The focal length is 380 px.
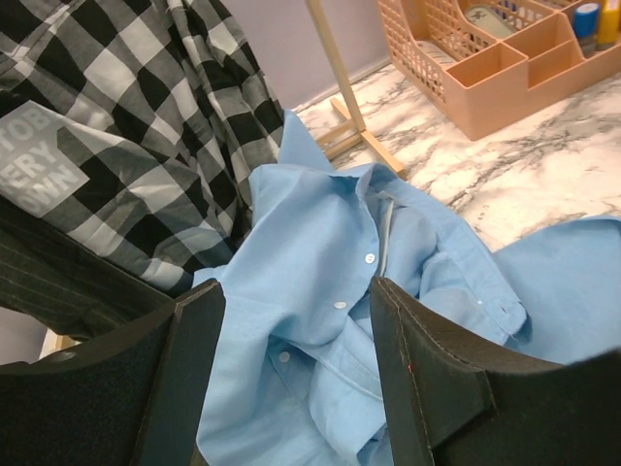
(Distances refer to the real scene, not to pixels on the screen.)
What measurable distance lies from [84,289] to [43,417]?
13.39 inches

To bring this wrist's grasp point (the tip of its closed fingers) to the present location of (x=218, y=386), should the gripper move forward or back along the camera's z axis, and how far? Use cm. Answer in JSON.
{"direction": "forward", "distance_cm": 16.5}

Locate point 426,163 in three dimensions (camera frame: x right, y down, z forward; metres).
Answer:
(0.163, -0.108, 0.551)

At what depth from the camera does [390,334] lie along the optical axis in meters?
0.11

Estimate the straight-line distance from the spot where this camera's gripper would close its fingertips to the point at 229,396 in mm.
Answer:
212

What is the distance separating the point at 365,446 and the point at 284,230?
0.667ft

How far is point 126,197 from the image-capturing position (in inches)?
13.45

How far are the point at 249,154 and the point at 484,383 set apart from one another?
1.638ft

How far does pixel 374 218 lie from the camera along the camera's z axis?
431mm

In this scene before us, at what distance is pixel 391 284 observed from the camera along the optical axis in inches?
5.12

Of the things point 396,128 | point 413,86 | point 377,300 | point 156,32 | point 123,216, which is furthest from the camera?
point 413,86

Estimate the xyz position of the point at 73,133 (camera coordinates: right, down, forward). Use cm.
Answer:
(-19.7, -8.6, 30.8)

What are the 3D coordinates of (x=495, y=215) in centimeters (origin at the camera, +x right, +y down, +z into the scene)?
(21.8, -2.8, 45.5)

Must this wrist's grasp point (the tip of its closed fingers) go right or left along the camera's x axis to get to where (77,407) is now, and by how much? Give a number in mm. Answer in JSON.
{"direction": "left", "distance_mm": 28}

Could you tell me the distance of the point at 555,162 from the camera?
0.47 meters

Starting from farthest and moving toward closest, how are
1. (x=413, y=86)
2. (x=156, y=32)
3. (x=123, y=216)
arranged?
1. (x=413, y=86)
2. (x=156, y=32)
3. (x=123, y=216)

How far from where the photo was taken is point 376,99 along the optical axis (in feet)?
2.31

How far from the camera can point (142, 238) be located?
0.36 metres

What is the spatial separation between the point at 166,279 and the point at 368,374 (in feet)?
0.73

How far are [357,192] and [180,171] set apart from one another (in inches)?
7.31

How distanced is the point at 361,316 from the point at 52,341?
593 mm

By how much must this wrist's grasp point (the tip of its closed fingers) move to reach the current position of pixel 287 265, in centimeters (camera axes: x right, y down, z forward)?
(-1.7, 0.7, 20.6)

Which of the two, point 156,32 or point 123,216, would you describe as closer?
point 123,216

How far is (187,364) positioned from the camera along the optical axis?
0.10 m

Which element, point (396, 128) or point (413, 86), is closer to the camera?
point (396, 128)

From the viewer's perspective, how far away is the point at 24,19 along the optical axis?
0.33 meters

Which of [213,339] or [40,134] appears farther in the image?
[40,134]
